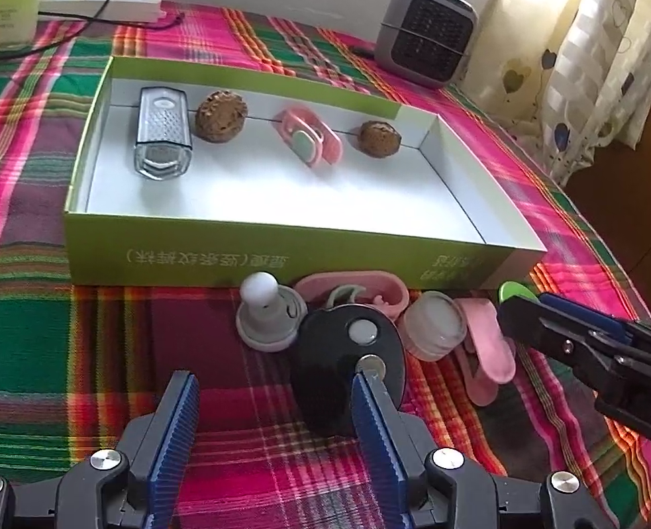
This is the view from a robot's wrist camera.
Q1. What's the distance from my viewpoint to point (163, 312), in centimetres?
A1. 14.0 centimetres

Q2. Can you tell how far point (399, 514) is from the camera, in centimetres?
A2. 6.9 centimetres

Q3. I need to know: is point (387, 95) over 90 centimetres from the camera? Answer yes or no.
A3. no

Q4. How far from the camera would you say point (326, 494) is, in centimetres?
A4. 11.8 centimetres

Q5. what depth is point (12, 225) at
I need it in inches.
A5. 5.3 inches

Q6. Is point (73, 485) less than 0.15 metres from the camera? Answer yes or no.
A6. yes

